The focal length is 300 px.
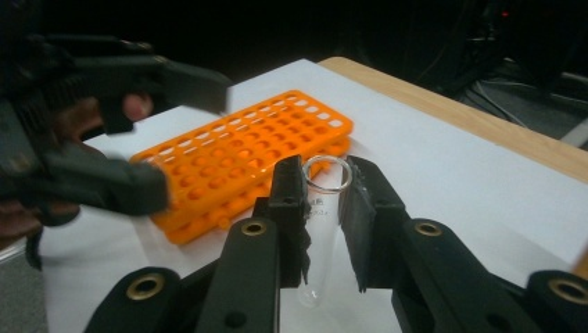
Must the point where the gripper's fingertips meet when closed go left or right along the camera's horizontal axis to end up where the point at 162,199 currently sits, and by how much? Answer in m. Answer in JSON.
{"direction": "left", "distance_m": 0.057}

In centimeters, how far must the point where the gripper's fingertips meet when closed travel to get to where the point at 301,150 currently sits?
21.6

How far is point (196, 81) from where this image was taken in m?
0.18

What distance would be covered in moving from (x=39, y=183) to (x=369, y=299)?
235 mm

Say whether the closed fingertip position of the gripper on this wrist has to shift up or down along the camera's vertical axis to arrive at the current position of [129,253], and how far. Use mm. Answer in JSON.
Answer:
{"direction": "down", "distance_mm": 81}

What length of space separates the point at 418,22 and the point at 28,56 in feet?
5.03

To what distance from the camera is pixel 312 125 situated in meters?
0.37

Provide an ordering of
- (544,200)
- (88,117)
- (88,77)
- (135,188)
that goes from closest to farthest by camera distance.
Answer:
1. (135,188)
2. (88,77)
3. (88,117)
4. (544,200)

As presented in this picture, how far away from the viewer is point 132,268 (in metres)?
0.29

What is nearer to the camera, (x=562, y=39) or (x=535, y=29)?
(x=562, y=39)

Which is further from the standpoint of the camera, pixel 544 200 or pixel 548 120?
pixel 548 120

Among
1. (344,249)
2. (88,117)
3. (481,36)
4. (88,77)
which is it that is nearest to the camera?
(88,77)

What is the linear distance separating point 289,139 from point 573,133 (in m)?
1.56

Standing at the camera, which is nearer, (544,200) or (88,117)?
(88,117)

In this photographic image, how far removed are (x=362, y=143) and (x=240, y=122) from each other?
0.16m

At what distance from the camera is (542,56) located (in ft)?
4.67

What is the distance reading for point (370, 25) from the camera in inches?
58.40

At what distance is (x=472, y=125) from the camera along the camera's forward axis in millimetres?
451

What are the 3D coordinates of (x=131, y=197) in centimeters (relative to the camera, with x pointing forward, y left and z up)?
(10.5, 5.7, -1.1)

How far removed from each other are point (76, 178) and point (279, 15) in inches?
52.85

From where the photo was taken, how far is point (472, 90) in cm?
169.7

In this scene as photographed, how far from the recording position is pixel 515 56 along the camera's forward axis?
1.70 m

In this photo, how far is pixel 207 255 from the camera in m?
0.29

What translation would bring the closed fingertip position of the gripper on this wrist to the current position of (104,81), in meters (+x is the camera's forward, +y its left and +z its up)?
(0.054, 0.113, 0.054)

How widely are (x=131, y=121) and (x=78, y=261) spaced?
0.20 m

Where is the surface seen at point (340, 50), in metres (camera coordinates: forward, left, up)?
(1.614, -0.252, 0.619)

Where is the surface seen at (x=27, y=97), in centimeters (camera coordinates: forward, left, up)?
(13.7, 12.2, 3.1)
